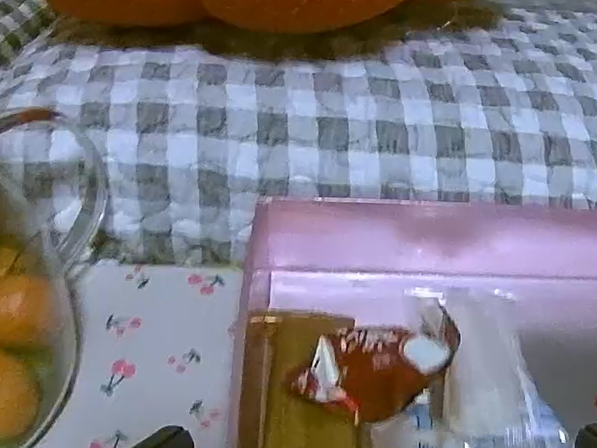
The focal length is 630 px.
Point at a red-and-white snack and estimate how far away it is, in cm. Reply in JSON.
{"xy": [377, 367], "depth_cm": 22.0}
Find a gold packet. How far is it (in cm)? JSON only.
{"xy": [301, 431], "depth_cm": 23.1}
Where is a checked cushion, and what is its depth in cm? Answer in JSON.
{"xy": [390, 134], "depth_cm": 31.3}
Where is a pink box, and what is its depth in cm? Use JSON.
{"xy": [475, 240], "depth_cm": 30.9}
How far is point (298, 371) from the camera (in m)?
0.25
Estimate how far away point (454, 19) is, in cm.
40.2
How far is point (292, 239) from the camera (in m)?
0.30
